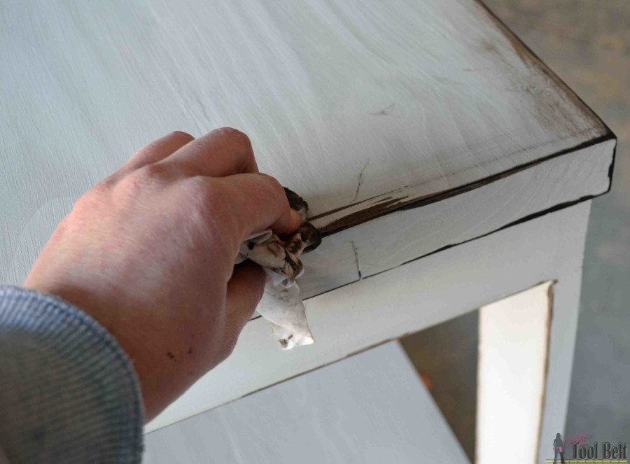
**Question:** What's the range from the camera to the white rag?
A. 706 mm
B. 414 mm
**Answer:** B

